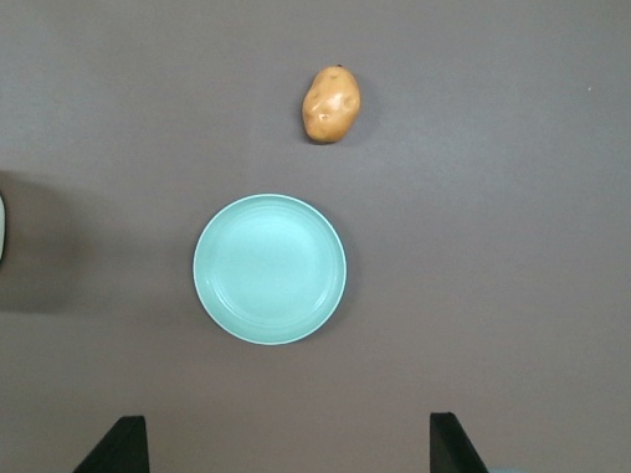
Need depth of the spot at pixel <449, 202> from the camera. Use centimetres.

63.4 centimetres

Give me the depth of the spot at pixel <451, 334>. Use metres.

0.651 metres

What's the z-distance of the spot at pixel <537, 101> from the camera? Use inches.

24.4 inches

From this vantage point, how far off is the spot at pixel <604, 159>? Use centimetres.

62.5 centimetres

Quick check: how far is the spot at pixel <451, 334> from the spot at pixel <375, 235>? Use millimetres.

173 millimetres

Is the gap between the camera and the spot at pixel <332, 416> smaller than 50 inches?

Yes

